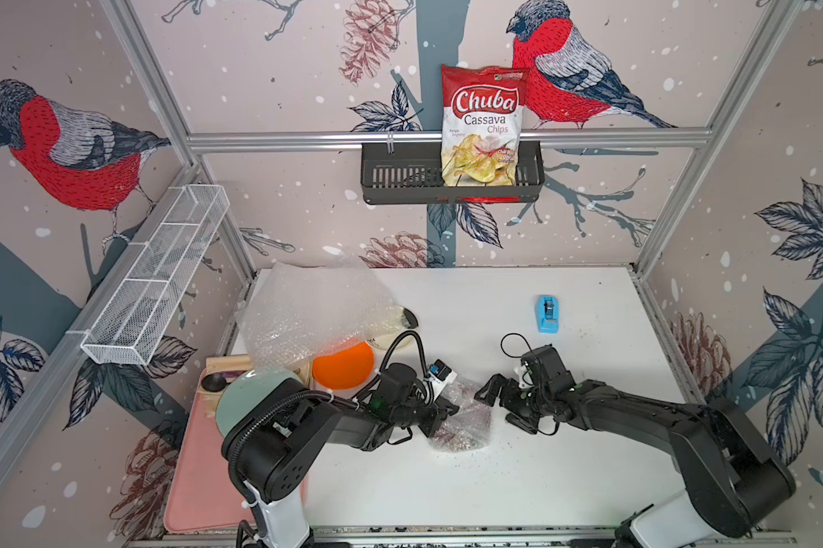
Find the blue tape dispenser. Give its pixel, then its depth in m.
(549, 311), 1.080 m
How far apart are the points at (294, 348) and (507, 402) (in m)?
0.52
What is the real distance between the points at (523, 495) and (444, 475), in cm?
16.4
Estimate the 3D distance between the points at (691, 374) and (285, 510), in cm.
100.8
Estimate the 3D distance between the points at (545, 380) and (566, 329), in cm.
39.0
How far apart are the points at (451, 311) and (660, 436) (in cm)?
66.3
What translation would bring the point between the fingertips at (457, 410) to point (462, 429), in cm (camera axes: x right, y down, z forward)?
0.6, 2.5, -5.8
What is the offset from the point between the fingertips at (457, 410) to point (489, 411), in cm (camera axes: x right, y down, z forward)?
7.3, 0.5, 1.1
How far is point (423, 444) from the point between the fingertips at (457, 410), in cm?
10.3
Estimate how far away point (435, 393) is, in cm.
81.7
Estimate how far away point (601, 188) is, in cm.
107.5
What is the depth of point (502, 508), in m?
0.82
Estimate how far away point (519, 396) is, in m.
0.81
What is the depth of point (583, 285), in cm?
118.9
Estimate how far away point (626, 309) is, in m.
1.14
